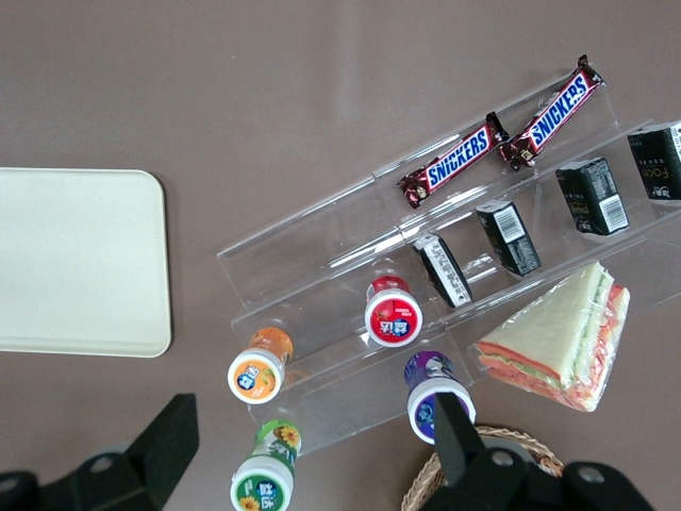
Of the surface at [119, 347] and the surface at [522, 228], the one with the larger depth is the surface at [119, 347].
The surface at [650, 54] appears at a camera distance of 19.3in.
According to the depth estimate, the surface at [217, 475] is 24.8in from the camera.
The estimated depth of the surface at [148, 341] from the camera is 23.4in.
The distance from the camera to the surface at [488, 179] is 20.6in.
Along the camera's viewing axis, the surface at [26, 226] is 22.7in out.
